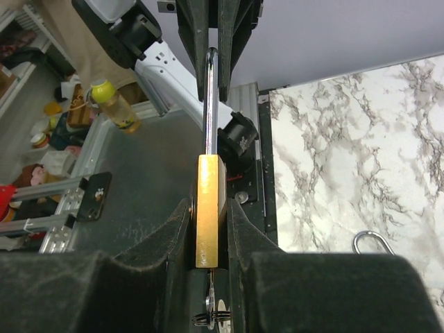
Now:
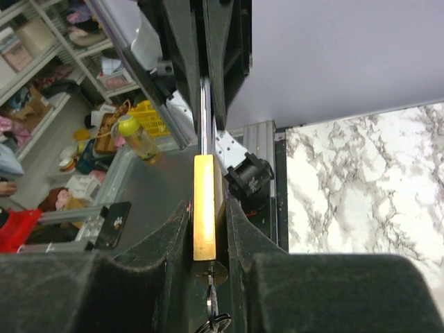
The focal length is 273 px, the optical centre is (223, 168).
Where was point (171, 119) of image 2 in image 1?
[147, 82]
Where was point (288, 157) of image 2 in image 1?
[273, 119]
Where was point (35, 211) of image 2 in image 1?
[8, 187]
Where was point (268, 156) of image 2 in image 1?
[252, 118]
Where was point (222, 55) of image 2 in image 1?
moved
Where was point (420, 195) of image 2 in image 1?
[403, 151]
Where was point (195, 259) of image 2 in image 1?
moved
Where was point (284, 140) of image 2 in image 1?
[267, 102]
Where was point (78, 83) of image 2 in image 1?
[43, 51]
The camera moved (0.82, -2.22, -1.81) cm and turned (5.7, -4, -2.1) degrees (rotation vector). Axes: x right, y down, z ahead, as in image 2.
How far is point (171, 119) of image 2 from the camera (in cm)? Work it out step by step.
Match in image 1: (147, 82)
Lens distortion: small
Without the rotation = (147, 82) rotated by (-5.7, 4, 2.1) degrees = (171, 110)
Shift in y = 110 - 119 = -9 px, too small to triangulate
Depth ≈ 81.3 cm
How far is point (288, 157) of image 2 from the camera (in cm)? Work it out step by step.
Match in image 1: (273, 119)
Lens distortion: small
Without the rotation = (273, 119) rotated by (-5.7, 4, 2.1) degrees = (294, 148)
Shift in y = 148 - 157 = -9 px, too small to triangulate
Depth ≈ 71.7 cm
